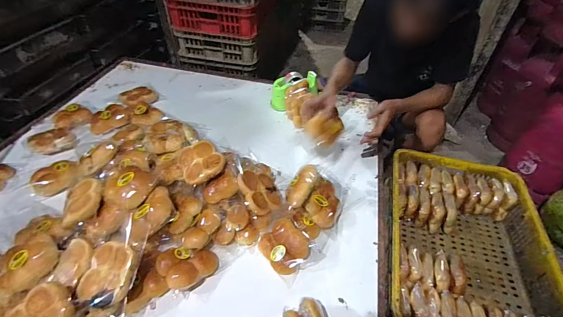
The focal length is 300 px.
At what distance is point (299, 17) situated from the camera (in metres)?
2.303

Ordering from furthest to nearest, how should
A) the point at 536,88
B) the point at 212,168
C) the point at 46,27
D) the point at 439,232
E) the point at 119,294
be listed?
the point at 536,88, the point at 46,27, the point at 439,232, the point at 212,168, the point at 119,294

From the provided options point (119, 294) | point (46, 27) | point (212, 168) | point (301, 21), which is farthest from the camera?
point (301, 21)

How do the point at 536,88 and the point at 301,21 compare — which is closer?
the point at 536,88

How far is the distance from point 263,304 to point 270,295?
24 millimetres

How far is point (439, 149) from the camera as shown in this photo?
60.14 inches

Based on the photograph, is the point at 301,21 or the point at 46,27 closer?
the point at 46,27

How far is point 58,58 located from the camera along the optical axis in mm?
1139

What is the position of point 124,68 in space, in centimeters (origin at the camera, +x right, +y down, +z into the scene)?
(-69.0, -39.8, 136.4)

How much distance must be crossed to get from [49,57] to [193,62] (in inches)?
22.93

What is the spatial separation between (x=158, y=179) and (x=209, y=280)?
27.1cm

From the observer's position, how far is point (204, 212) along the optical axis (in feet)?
2.452

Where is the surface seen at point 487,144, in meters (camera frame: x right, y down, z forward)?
(1.097, -0.075, 1.522)

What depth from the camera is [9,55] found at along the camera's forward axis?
97.2 centimetres

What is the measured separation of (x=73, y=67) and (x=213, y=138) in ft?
2.149

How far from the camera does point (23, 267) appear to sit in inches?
24.53

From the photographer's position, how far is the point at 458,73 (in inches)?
36.14

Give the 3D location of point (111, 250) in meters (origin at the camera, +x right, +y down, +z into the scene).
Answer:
(-0.351, 0.191, 0.637)

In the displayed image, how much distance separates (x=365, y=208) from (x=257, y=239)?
318 millimetres

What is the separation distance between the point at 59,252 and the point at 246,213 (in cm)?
39.5

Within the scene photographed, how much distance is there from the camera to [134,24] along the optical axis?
1.493m

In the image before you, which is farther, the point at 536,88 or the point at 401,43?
the point at 536,88

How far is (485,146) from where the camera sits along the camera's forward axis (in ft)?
4.996
